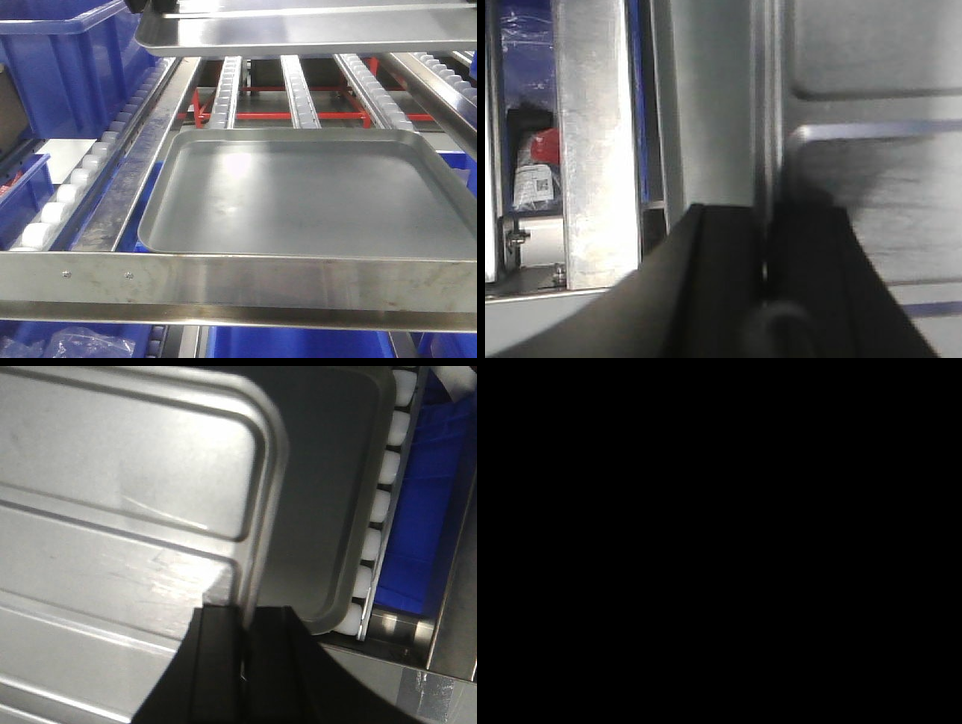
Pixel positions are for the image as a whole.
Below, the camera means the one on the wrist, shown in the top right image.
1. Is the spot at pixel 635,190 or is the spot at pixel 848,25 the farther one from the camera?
spot at pixel 635,190
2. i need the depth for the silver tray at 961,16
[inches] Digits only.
4.6
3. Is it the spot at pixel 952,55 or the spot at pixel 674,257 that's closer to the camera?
spot at pixel 674,257
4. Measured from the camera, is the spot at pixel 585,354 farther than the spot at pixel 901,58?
No.
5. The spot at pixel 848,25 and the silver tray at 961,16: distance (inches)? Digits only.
0.9
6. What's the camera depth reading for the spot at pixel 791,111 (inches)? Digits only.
4.7
